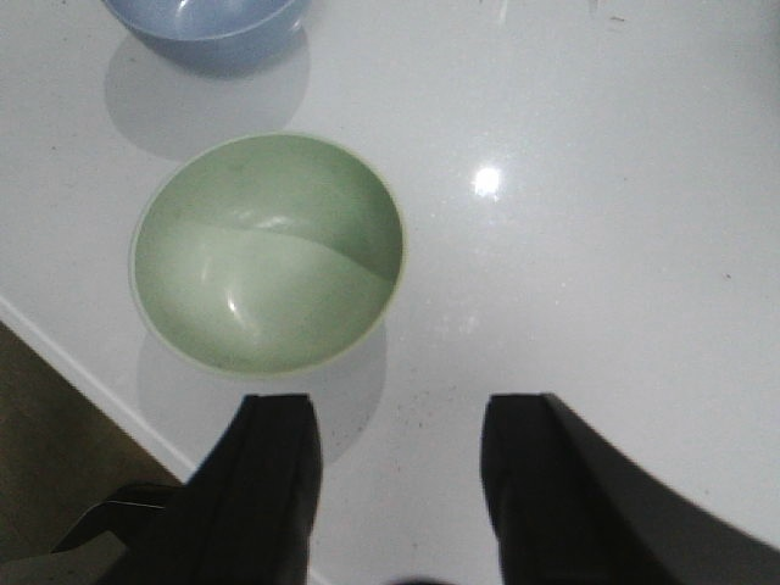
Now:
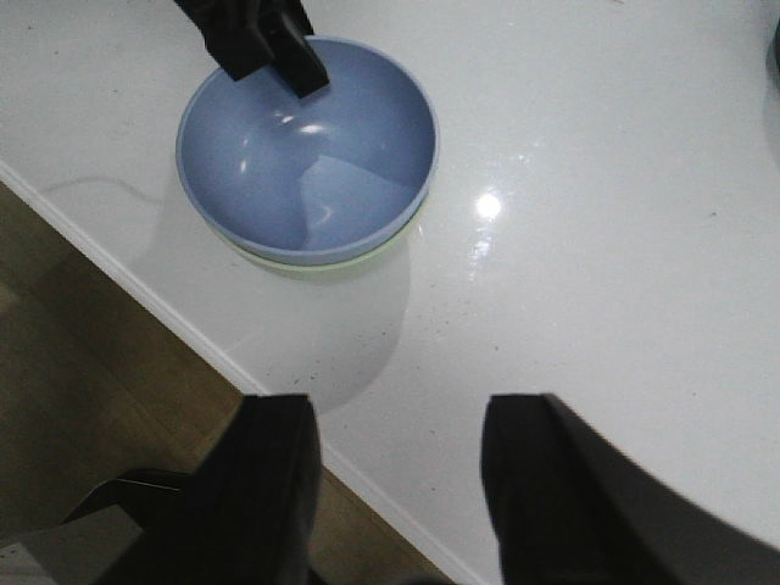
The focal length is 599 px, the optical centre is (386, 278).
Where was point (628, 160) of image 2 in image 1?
[627, 213]
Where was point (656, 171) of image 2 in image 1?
[659, 225]
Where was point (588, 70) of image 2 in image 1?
[581, 105]
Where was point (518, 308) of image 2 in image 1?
hidden
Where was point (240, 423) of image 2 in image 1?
on the gripper
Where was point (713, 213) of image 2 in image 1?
[724, 275]
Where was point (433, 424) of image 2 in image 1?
[414, 542]
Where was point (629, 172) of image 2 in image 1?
[629, 228]
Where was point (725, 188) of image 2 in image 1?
[737, 243]
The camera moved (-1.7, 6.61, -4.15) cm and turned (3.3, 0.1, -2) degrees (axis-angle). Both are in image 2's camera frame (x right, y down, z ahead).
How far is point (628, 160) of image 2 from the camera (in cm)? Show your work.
Match in image 1: (627, 213)
Lens distortion: small
Without the rotation = (627, 213) rotated by (-3.3, -0.1, 2) degrees = (626, 256)
Parallax in y = 256 − 160 = 96 px
Pixels from centre = 256 − 278 = -22 px
Depth = (focal length × move down − pixels from centre × move ahead) ÷ parallax = (599 × 6.61 − (-22) × (-4.15)) ÷ 96 = (3959.39 − 91.3) ÷ 96 = 3868.09 ÷ 96 = 40.3 cm
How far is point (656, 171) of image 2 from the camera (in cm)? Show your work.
Match in image 1: (659, 225)
Lens distortion: small
Without the rotation = (659, 225) rotated by (-3.3, -0.1, 2) degrees = (658, 269)
Parallax in y = 269 − 171 = 98 px
Pixels from centre = 269 − 278 = -9 px
Depth = (focal length × move down − pixels from centre × move ahead) ÷ parallax = (599 × 6.61 − (-9) × (-4.15)) ÷ 98 = (3959.39 − 37.35) ÷ 98 = 3922.04 ÷ 98 = 40.0 cm
